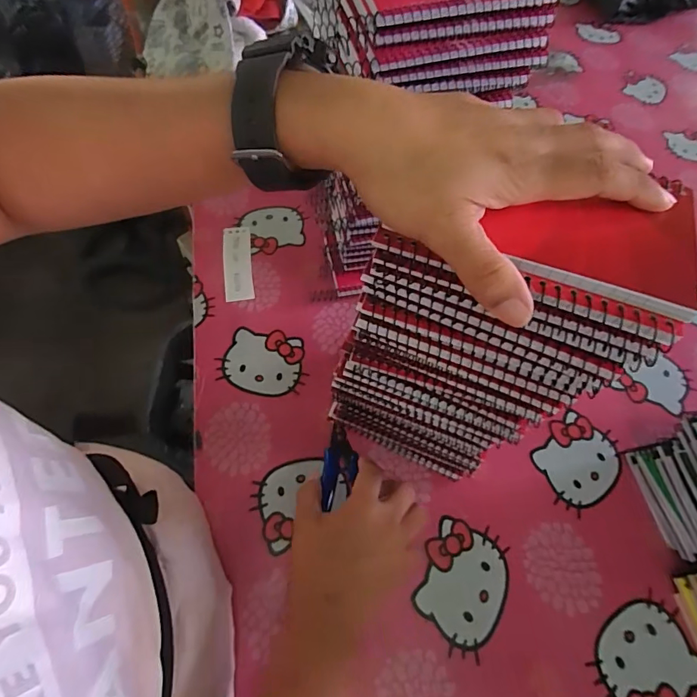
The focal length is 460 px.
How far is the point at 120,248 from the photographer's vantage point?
1.468 meters

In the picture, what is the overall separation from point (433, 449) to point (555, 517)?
0.414ft

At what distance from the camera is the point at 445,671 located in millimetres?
370

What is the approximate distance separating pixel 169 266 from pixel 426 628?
135.2 centimetres

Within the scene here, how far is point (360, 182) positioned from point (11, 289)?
153.3 cm

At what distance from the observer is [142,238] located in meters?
1.529

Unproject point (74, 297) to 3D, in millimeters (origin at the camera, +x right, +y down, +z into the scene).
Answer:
(-852, -163, 1384)

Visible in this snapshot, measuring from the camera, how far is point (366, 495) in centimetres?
34.9

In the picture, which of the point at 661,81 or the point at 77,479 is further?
the point at 661,81

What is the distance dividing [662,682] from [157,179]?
19.59 inches

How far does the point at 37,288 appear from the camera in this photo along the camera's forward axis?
1.358m

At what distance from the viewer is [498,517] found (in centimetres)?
42.1

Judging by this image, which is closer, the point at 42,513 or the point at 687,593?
the point at 42,513

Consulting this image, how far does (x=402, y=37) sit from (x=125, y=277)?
53.89 inches

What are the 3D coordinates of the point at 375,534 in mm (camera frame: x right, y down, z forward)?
(18, 127, 329)

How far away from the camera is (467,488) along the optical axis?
42.6 centimetres

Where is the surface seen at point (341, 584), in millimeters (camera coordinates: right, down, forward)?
(-5, 150, 307)

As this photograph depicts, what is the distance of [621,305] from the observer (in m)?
0.193

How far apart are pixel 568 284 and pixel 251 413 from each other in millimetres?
327

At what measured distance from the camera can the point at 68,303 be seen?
137.3cm

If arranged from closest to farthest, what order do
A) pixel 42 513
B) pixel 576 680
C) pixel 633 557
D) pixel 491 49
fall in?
pixel 42 513, pixel 491 49, pixel 576 680, pixel 633 557

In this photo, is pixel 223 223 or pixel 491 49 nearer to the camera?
pixel 491 49

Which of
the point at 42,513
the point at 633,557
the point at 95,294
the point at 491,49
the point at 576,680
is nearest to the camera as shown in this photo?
the point at 42,513
